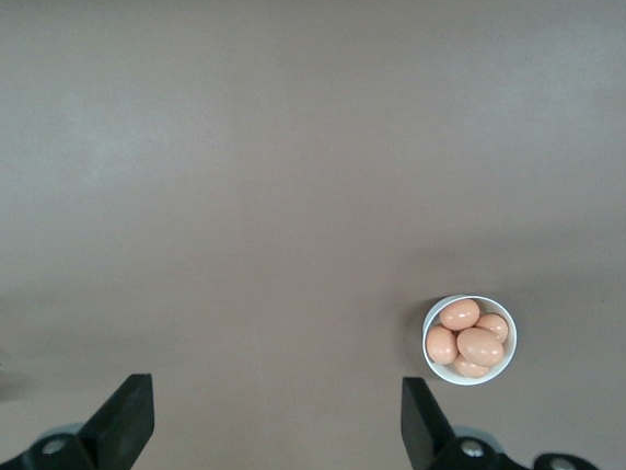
Q: Say the depth of the surface at 261,119. (in cm)
A: 53.6cm.
Q: Please report the distance between the lens and the surface at 212,277. (in cm)
A: 56.8cm.
Q: Work out how far the surface at 590,332 is from the camera's viewpoint. (in cm)
A: 58.0cm.
Q: Is the surface at 61,233 nearer than 40cm to the camera or not?
A: No.
Q: What's the spatial distance between the surface at 212,277 and the surface at 261,119 (cm)?
A: 21.7cm.
Q: Measure the surface at 61,233 to the surface at 509,88, straight line. (in cm)
A: 61.2cm.
Q: What's the distance from my viewpoint to the surface at 509,88 (cm)?
A: 53.1cm.
Q: Does the surface at 59,387 lie beyond 29cm of the camera?
A: Yes.
